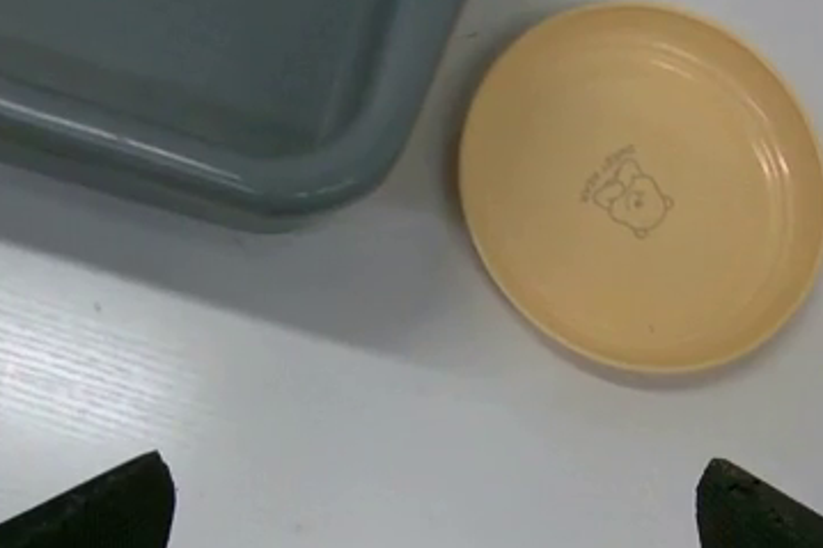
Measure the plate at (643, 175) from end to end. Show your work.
Physical size ≈ 20.0 cm
Edges: (508, 51), (782, 325)
Size in pixels = √((782 - 508)² + (325 - 51)²) = 387 px
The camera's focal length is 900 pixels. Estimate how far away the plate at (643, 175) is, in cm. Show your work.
Depth = focal length · physical size / size in pixels = 900 · 20.0 / 387 = 46.5 cm
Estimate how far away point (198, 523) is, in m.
0.413
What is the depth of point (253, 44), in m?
0.451
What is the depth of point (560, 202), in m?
0.468
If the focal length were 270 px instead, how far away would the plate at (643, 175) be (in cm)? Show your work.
Depth = focal length · physical size / size in pixels = 270 · 20.0 / 387 = 14.0 cm
